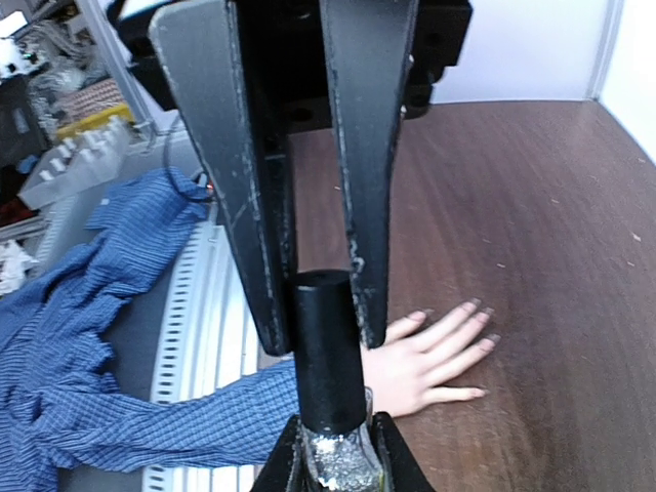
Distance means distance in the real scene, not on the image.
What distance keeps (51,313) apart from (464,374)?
55.4 cm

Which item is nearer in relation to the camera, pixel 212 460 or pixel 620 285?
pixel 212 460

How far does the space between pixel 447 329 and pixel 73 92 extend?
957 millimetres

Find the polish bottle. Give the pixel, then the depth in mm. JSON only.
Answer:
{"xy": [335, 457], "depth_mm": 65}

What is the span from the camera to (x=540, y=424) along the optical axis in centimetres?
26.6

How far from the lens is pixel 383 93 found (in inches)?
2.24

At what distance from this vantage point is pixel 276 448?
6.7cm

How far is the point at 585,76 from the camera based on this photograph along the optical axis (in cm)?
58.5

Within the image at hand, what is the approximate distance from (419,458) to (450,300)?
172 mm

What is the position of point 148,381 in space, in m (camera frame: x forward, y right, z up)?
(0.347, -0.217, -0.162)

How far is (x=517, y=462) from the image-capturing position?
0.821 feet

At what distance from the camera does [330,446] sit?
6.7 centimetres

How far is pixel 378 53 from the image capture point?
0.056 meters

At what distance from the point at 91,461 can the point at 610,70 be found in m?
1.114

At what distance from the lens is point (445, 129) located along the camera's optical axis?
55.1 cm

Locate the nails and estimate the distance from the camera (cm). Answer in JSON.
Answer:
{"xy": [473, 301], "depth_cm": 33.3}

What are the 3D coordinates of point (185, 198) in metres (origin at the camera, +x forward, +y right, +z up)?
(0.476, -0.216, 0.066)

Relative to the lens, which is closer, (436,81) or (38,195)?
(436,81)

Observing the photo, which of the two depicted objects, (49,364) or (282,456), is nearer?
(282,456)
